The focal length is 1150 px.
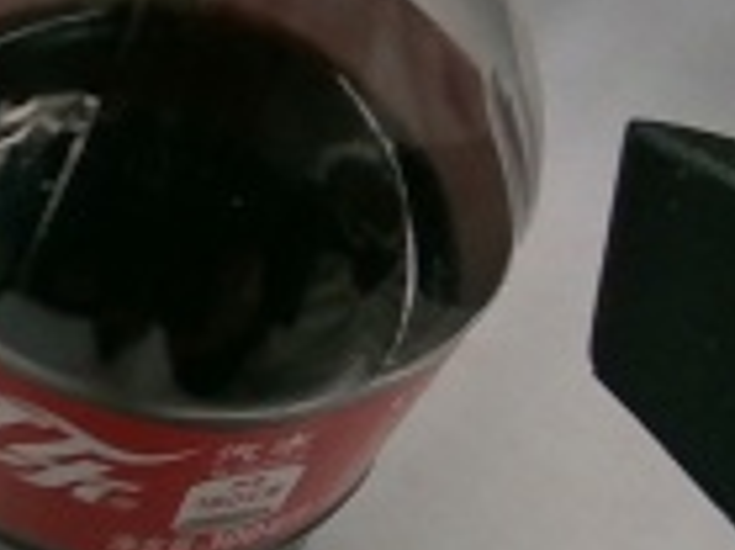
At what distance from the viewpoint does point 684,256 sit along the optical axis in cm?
10.4

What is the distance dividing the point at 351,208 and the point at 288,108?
0.035ft

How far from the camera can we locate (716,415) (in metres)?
0.10

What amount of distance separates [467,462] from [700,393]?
0.341 ft

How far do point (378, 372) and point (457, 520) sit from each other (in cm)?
9.6

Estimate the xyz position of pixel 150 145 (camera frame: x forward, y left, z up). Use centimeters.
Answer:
(9.5, 1.8, 1.1)

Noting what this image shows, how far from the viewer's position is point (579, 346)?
22.5 centimetres

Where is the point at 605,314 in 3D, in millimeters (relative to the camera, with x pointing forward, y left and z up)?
(117, -22, -3)

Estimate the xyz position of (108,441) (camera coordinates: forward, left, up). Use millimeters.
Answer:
(103, 24, -15)

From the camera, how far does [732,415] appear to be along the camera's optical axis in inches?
3.98

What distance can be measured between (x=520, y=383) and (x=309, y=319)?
12.0 cm

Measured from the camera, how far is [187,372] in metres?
0.10

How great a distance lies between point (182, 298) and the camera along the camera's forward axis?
9.7 centimetres

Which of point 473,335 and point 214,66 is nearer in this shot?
point 214,66

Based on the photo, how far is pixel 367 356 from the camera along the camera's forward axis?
4.18 inches

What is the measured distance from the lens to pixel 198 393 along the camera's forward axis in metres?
0.10

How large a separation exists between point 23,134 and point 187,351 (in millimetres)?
23

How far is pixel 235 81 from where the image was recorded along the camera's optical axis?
0.315 ft
